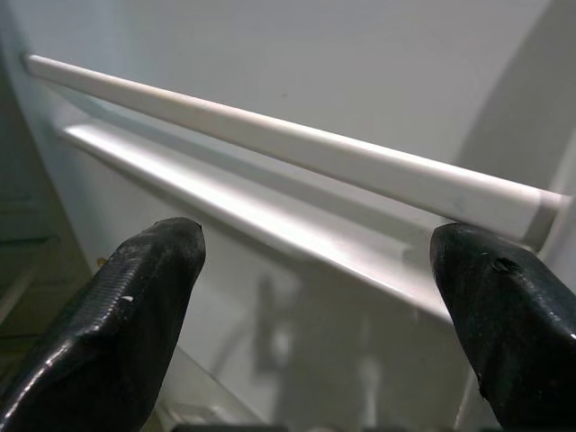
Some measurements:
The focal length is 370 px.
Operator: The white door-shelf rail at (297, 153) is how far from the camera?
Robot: 13.2cm.
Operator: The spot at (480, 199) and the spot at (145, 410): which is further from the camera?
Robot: The spot at (480, 199).
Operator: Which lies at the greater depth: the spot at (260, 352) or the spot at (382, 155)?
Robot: The spot at (260, 352).
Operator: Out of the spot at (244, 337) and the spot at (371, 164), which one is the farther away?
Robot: The spot at (244, 337).
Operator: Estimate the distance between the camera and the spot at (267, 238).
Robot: 16.2cm.
